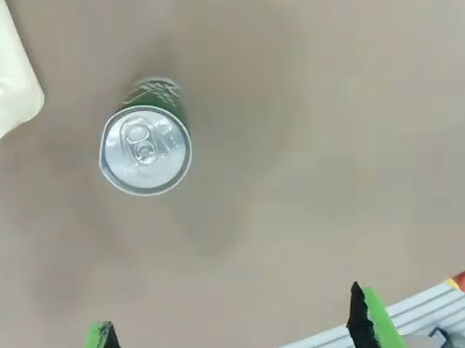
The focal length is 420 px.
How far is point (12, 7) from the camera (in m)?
0.303
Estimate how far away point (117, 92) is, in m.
0.342
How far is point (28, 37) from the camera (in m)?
0.315
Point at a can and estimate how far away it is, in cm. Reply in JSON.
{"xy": [145, 140], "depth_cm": 22.6}
